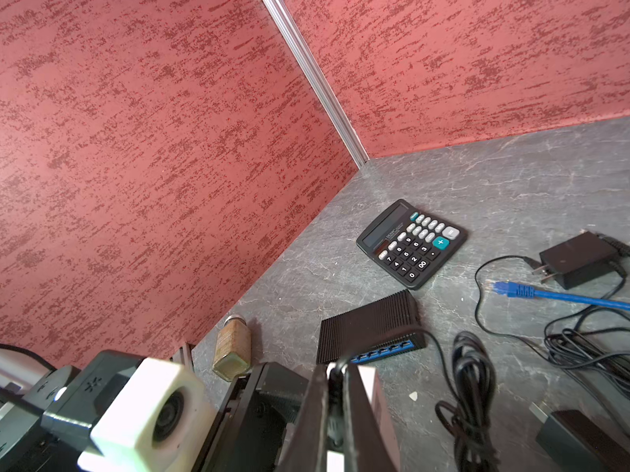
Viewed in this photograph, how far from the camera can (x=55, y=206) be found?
566mm

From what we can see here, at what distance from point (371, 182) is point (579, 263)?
512 millimetres

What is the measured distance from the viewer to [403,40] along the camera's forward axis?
538 millimetres

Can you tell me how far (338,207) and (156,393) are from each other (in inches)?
25.33

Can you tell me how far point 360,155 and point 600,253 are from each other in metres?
0.71

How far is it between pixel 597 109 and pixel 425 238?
0.34 m

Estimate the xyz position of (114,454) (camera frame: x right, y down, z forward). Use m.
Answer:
(-0.074, 0.076, 0.105)

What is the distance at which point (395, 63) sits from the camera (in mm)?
585

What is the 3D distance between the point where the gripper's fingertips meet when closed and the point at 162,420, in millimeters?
76

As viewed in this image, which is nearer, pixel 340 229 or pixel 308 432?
pixel 308 432

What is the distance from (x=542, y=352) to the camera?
0.23m

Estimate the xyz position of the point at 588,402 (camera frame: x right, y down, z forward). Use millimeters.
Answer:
(213, 121, 196)

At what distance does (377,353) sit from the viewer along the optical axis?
0.33 meters

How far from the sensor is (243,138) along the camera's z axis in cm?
72.2

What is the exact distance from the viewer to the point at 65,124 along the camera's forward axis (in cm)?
55.6

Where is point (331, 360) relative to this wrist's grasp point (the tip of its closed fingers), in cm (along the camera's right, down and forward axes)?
(1.7, 10.3, 25.2)

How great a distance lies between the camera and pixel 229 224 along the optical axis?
0.73 meters

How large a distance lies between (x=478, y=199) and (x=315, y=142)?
53.4 cm

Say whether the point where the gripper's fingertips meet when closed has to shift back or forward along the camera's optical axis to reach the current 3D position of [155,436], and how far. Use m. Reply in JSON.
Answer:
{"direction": "forward", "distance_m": 0.018}

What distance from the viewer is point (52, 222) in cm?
56.7

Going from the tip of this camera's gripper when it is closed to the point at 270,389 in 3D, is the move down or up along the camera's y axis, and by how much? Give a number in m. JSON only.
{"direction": "down", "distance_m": 0.046}

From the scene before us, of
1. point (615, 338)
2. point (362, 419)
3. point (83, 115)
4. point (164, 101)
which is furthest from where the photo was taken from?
point (164, 101)

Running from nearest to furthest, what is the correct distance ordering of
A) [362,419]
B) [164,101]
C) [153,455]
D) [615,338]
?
[362,419] → [153,455] → [615,338] → [164,101]

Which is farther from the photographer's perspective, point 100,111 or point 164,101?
point 164,101

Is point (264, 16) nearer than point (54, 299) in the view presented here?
No

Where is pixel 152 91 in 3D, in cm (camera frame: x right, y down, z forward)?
(-36.6, -30.8, 61.7)

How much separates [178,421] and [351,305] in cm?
33.1
